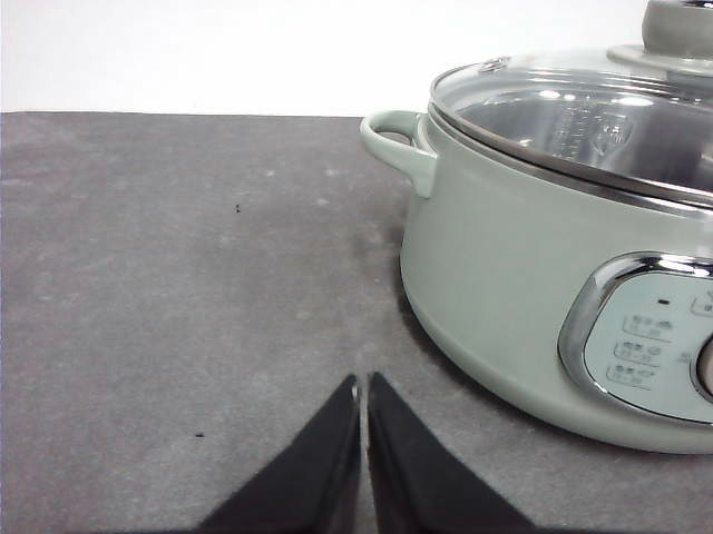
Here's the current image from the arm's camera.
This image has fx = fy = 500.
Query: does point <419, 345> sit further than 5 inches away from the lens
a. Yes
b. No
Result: a
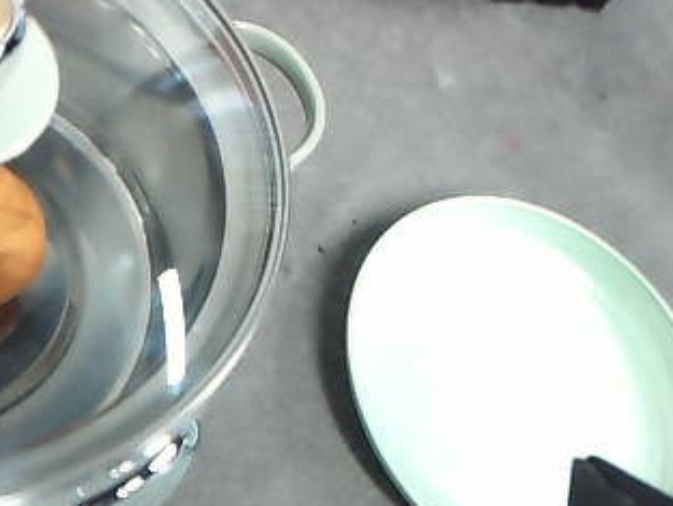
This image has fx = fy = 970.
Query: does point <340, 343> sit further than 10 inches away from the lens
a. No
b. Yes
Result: b
